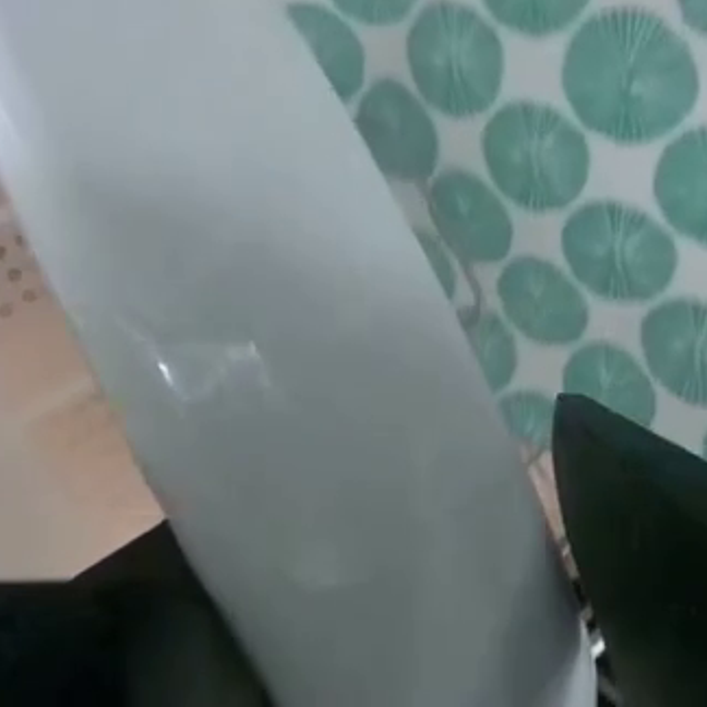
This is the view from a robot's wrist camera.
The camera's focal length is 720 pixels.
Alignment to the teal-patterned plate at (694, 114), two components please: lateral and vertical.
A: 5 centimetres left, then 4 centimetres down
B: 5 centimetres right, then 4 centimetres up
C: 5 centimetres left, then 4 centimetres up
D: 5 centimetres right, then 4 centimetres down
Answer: B
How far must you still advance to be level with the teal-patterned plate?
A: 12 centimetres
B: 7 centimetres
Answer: B
